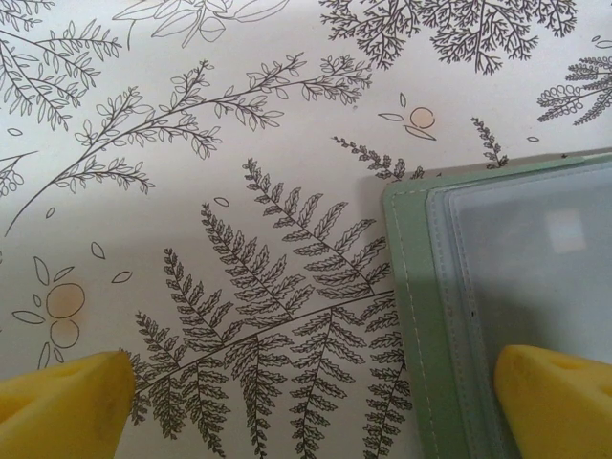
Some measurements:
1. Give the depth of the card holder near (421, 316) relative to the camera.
Around 10.0 centimetres
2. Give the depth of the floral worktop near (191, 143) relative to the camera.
Around 12.2 centimetres
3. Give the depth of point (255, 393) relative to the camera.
Around 10.6 centimetres
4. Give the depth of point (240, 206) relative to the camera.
Around 11.6 centimetres
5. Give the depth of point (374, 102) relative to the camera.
Around 11.9 centimetres
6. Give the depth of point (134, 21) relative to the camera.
Around 13.3 centimetres
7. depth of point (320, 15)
Around 12.6 centimetres
